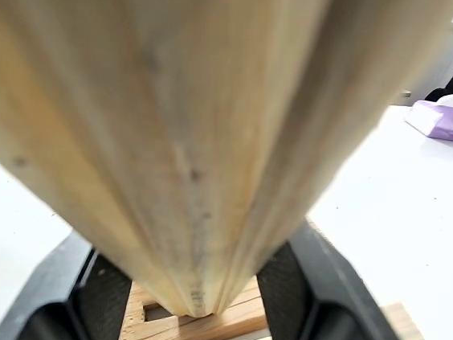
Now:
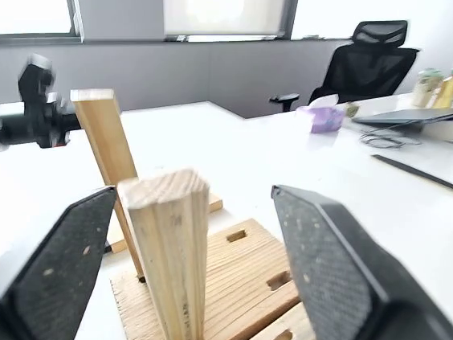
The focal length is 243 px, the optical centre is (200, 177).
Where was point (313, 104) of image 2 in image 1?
[443, 100]
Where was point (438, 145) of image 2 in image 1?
out of view
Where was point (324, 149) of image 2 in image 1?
[443, 162]
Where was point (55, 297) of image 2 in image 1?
on the gripper
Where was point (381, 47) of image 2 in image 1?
out of view
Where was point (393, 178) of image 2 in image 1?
out of view
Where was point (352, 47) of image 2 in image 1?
out of view
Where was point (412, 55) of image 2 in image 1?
out of view
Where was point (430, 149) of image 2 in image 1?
out of view
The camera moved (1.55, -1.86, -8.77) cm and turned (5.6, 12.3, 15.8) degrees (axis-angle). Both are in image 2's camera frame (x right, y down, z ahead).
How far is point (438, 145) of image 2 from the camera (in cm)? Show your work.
Same point in image 1: out of view, so can't triangulate
Estimated depth ≈ 70.3 cm
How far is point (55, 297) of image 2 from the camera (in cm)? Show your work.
Same point in image 1: it moves with the camera, so can't triangulate
Estimated depth ≈ 6.3 cm
